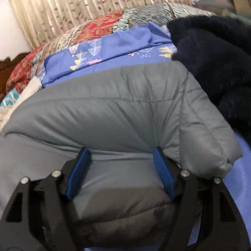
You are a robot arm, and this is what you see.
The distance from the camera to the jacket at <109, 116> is 0.096 m.
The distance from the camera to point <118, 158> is 0.106 m.
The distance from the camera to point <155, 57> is 0.307 m.
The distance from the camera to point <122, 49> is 0.431 m.
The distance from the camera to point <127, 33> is 0.420 m.
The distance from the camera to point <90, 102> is 0.098 m.
